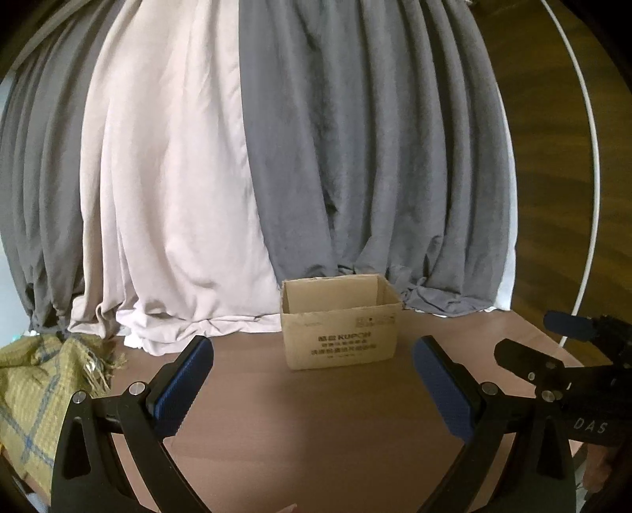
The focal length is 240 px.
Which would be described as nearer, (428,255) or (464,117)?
(464,117)

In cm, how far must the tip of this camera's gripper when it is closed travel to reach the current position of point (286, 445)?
31.3

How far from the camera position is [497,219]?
486 mm

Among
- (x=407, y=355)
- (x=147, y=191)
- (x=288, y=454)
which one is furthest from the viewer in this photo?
(x=407, y=355)

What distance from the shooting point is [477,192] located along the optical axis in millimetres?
515

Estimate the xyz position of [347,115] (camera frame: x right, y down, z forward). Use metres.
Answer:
(0.071, -0.316, 0.433)

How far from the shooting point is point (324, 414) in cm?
37.1

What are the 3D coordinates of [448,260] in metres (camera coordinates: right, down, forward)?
(0.356, -0.017, 0.570)

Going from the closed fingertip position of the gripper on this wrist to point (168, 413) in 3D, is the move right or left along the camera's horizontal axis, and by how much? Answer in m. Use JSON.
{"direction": "left", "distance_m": 0.048}

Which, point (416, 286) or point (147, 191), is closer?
point (147, 191)

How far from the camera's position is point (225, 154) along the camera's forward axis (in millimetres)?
435

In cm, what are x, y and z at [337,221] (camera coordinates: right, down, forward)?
(5.5, -10.2, 53.1)

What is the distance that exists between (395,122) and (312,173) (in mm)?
212

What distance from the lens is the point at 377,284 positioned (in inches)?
22.34

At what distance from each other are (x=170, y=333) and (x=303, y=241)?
43.7cm

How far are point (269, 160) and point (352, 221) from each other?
0.757ft

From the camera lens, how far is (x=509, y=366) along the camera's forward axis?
94 millimetres

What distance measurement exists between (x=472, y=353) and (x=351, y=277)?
35.4 centimetres

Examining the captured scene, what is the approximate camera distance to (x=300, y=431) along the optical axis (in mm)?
340

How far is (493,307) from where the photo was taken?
0.597 m

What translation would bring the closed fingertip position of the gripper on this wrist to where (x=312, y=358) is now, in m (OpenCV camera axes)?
(-0.001, 0.152, 0.341)

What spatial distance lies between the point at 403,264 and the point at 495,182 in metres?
0.344

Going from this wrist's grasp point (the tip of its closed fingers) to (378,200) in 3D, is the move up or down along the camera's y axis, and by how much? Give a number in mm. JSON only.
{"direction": "up", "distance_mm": 176}

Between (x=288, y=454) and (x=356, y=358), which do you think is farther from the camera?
(x=356, y=358)

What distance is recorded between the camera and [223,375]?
1.537 feet

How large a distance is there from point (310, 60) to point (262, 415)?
2.353 feet

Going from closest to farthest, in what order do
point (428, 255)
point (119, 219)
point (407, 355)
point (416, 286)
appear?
point (119, 219)
point (407, 355)
point (428, 255)
point (416, 286)
